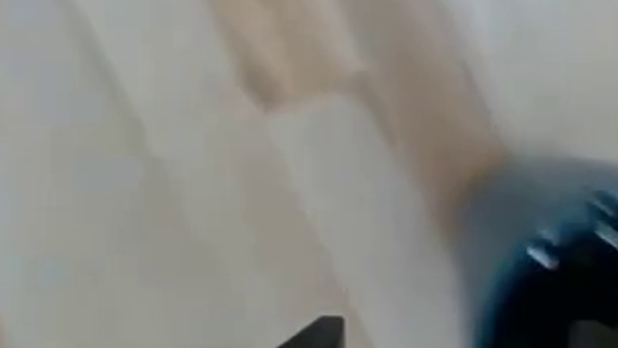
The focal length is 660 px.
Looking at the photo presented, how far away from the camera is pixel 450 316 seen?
0.884 ft

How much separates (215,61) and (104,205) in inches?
2.83

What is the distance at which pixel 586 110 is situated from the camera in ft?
0.824

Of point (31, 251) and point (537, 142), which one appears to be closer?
point (537, 142)

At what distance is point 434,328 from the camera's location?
27.1 cm

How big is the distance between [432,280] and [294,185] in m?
0.069

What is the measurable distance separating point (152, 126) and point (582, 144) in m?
0.168

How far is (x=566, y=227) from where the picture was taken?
136 mm

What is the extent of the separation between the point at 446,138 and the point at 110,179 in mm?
132

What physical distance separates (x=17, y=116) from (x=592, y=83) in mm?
221

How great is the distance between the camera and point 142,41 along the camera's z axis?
0.259 meters

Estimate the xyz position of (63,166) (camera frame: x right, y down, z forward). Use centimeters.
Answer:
(-9.3, -0.2, 26.9)

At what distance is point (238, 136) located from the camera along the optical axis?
26.3 centimetres

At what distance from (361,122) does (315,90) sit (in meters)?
0.022

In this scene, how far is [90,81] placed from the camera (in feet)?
0.863

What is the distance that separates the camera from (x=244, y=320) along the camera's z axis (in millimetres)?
276

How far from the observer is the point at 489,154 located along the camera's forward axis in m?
0.257

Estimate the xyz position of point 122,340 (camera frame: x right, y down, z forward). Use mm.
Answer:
(-76, 70, 281)

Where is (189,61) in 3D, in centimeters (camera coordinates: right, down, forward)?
(-4.3, -4.1, 25.9)

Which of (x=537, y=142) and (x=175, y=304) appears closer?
(x=537, y=142)
